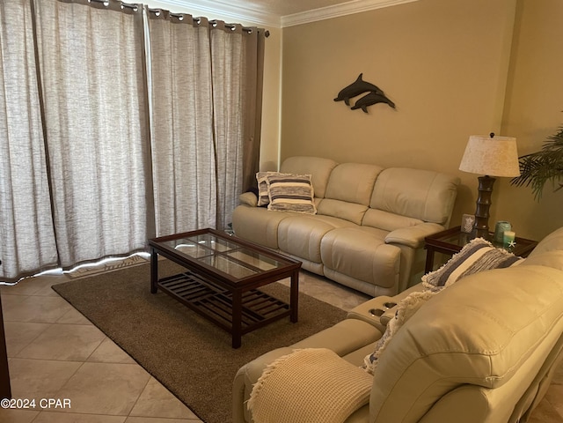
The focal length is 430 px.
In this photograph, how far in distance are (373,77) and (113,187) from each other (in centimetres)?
267

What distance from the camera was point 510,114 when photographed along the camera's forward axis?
11.4 feet

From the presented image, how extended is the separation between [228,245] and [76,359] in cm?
130

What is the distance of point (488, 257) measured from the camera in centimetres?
210

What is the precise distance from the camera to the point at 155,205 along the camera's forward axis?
168 inches

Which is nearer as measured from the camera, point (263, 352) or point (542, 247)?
point (542, 247)

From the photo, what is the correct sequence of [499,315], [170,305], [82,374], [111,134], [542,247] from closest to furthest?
[499,315] → [542,247] → [82,374] → [170,305] → [111,134]

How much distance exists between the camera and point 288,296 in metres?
3.42

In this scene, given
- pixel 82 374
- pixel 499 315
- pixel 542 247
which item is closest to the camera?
pixel 499 315

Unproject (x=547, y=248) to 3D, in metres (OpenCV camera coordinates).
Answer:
(1.02, 0.14, 1.66)

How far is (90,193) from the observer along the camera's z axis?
379 centimetres

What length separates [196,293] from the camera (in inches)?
127

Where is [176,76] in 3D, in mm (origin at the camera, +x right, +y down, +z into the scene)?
(-1018, -1307, 4191)

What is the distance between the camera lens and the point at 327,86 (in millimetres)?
4645

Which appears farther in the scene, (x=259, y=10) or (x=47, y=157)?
(x=259, y=10)

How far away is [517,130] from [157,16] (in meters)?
3.26

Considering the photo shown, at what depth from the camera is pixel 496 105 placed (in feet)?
11.2

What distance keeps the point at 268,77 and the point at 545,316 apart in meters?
4.49

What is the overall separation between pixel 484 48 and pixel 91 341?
11.6 feet

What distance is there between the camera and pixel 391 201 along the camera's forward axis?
3805mm

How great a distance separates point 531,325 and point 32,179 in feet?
11.7

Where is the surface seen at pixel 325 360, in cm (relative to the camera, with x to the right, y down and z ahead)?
(15, 51, 147)
